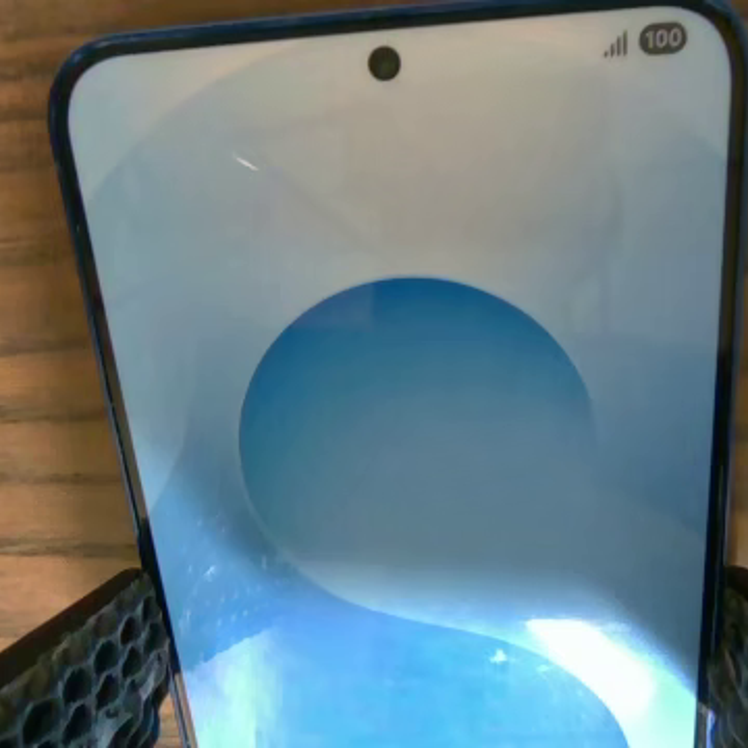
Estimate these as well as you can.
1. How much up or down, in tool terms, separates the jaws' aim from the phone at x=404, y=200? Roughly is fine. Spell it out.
up: six centimetres
